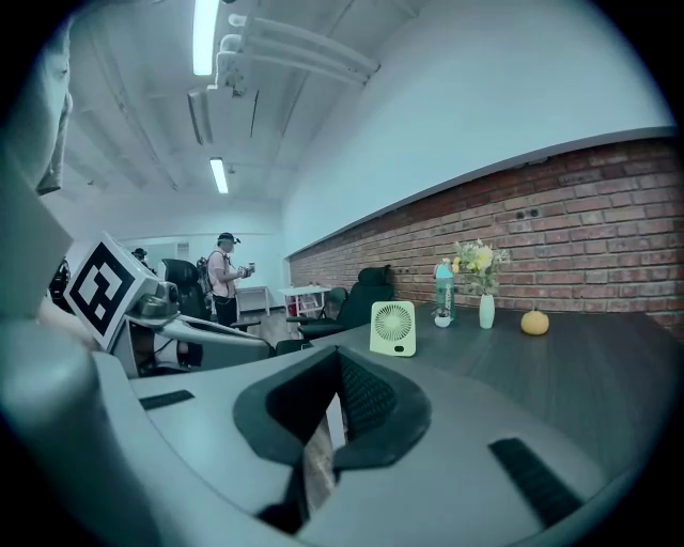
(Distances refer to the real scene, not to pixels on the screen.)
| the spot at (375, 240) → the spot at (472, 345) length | 1.11 metres |
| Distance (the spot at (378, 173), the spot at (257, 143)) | 2.32 metres |
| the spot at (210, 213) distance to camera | 3.37 metres |
